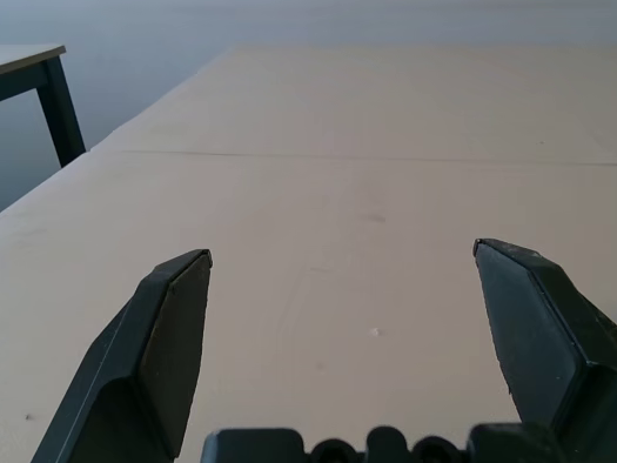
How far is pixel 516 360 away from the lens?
0.315 feet

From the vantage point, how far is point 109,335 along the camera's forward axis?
0.085 meters

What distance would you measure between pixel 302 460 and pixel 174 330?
1.82 inches

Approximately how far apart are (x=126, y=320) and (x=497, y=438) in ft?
0.219

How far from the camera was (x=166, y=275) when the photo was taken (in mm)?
100

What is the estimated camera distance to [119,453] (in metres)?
0.077

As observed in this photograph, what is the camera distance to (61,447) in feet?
0.214

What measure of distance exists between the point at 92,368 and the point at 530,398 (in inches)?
3.21

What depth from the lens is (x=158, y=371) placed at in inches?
3.37

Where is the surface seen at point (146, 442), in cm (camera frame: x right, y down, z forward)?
(-3.0, 3.9, 8.4)

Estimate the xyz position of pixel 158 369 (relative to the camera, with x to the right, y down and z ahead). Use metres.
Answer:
(-0.028, 0.026, 0.086)

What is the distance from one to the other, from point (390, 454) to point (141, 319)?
0.053 meters

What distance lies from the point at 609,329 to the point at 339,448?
5.3cm

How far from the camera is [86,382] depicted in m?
0.075

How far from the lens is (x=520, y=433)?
61 millimetres

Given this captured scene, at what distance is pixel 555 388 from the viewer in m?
0.081

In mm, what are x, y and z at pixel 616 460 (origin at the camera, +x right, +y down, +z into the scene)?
(48, 36, 71)

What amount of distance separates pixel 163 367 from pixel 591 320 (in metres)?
0.079
